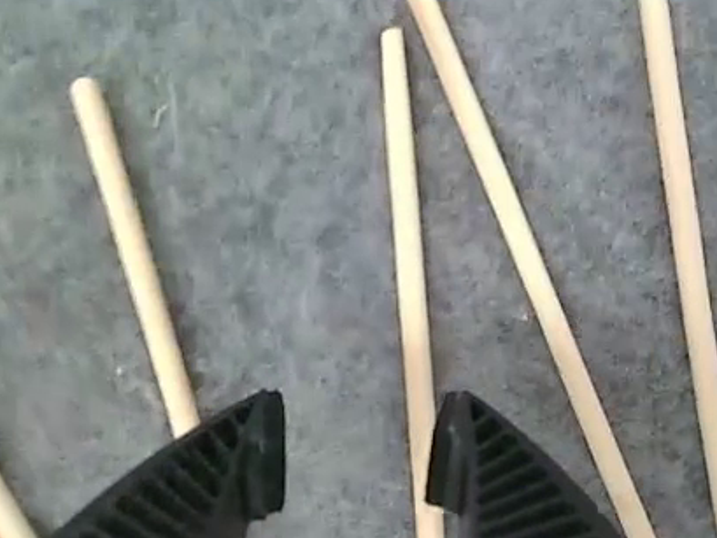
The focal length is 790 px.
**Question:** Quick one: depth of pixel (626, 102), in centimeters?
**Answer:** About 17.3 cm.

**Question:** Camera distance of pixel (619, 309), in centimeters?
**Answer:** About 17.2 cm.

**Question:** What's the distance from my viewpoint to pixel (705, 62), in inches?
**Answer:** About 6.9 in.

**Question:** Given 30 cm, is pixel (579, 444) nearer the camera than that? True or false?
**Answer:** True.

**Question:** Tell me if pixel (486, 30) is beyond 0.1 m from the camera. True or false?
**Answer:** True.

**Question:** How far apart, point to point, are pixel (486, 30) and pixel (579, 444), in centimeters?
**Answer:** About 9.1 cm.

